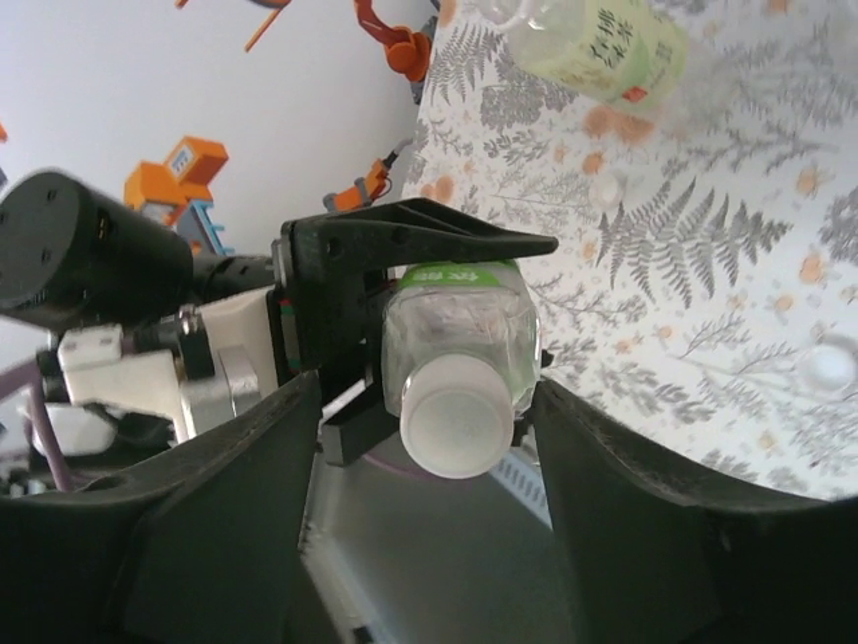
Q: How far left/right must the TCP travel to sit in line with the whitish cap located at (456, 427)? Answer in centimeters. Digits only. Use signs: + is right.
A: +0.8
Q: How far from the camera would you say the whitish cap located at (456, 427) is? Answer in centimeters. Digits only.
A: 14.1
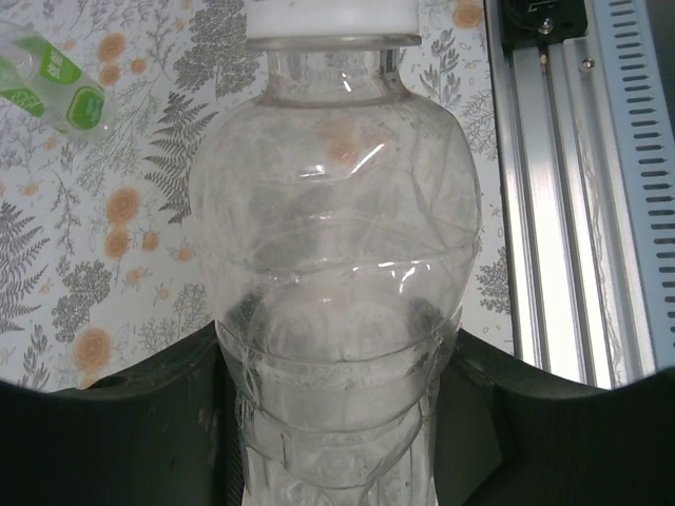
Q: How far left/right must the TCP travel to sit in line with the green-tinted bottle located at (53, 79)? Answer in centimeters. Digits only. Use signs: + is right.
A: -26.9
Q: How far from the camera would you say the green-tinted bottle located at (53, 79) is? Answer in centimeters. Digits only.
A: 38.4
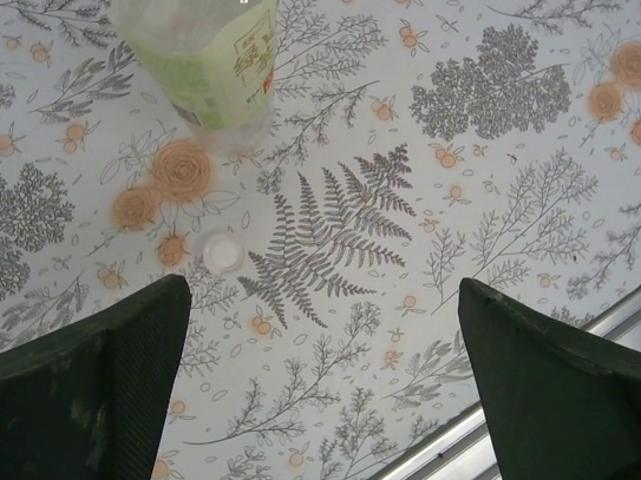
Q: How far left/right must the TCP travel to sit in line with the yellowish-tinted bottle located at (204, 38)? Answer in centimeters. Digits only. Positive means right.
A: -4.2
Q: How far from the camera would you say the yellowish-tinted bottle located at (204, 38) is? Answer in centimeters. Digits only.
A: 16.3
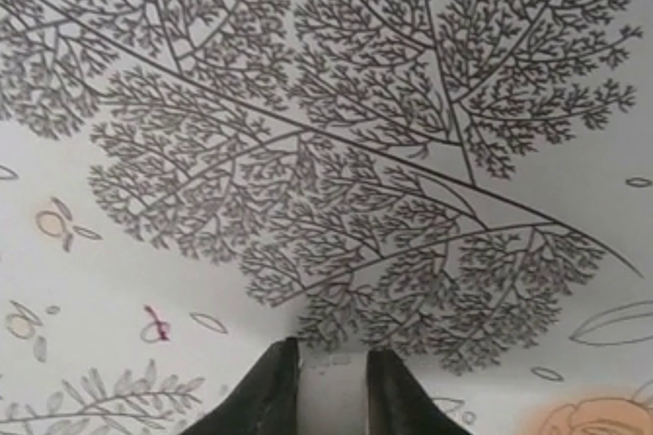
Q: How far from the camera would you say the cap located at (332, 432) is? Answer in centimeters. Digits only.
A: 14.0
